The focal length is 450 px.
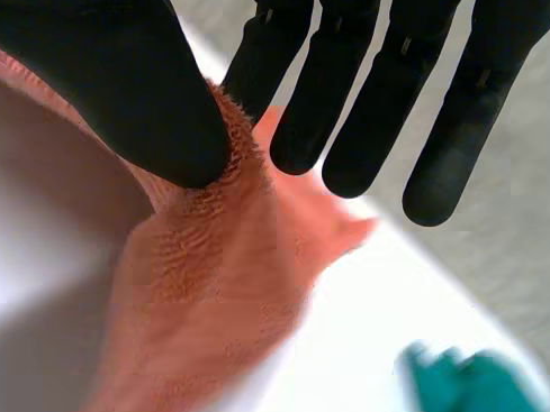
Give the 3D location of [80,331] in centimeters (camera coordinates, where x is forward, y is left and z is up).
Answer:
(18.1, 7.9, -5.1)

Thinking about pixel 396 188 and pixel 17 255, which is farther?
pixel 396 188

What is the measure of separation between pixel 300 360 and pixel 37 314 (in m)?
0.144

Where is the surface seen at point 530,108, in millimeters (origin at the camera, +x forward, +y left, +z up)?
(483, -286, 110)

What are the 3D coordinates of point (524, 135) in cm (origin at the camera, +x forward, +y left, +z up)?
(49.2, -28.4, 8.1)

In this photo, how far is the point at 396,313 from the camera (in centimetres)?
37.6

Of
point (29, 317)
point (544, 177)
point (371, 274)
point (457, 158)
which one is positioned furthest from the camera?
point (544, 177)

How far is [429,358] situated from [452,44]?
1.175ft

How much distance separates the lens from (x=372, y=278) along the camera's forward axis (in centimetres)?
40.1

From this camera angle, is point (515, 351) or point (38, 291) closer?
point (38, 291)

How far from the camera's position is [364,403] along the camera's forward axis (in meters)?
0.262

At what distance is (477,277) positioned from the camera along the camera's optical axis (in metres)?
0.551

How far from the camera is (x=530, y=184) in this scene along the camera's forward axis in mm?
503

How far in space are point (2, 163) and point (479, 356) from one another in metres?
0.320

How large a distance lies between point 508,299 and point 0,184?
55.3cm

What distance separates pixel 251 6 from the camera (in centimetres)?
57.3

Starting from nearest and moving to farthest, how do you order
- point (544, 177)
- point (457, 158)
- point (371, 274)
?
point (457, 158)
point (371, 274)
point (544, 177)

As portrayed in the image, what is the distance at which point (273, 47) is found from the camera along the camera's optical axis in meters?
0.133

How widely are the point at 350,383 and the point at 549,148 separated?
1.262 feet

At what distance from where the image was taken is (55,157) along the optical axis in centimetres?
23.3

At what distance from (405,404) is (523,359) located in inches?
13.38

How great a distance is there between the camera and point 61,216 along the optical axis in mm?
211
